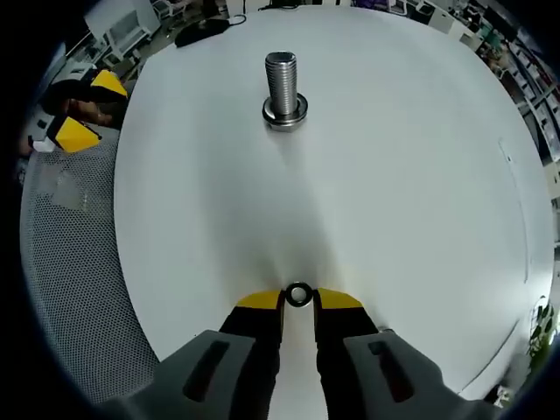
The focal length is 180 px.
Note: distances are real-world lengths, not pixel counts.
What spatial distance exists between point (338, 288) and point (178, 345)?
0.16 m

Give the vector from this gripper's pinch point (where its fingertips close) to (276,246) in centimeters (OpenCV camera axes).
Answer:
(-2.1, -2.9, 0.1)

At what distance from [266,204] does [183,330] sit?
136 millimetres

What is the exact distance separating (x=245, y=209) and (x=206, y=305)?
8.4 centimetres

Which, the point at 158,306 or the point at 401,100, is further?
the point at 401,100

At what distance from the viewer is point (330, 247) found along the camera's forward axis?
0.13 meters

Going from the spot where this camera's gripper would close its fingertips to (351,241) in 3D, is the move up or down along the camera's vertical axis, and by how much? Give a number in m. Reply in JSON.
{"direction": "up", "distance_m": 0.032}

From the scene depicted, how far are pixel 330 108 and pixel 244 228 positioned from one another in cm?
12.9

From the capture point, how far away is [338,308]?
0.273 feet

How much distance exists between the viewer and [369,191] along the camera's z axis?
0.441 feet

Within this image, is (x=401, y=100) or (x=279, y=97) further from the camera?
(x=401, y=100)

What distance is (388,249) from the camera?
12.6 centimetres

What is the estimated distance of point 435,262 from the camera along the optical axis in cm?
12.2

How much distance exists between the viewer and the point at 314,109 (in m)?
0.15

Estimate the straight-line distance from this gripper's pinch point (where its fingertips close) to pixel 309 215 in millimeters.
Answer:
51

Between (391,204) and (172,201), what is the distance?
0.601ft

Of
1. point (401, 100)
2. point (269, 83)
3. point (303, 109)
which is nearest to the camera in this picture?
point (269, 83)

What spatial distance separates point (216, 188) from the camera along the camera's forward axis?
138 mm

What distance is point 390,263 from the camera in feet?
0.41

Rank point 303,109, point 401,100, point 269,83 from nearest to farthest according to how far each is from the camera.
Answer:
point 269,83, point 303,109, point 401,100

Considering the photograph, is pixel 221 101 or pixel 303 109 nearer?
pixel 303 109

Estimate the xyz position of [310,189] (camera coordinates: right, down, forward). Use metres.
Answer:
(0.014, -0.015, 0.136)

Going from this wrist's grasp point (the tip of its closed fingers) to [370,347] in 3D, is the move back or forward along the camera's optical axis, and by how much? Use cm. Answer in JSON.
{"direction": "back", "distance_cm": 7.6}

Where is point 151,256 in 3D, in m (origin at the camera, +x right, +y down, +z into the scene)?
(-0.127, 0.043, 0.129)

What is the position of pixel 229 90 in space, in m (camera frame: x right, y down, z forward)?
(-0.065, -0.126, 0.159)

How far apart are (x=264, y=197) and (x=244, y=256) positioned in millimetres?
46

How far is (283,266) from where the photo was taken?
0.13 meters
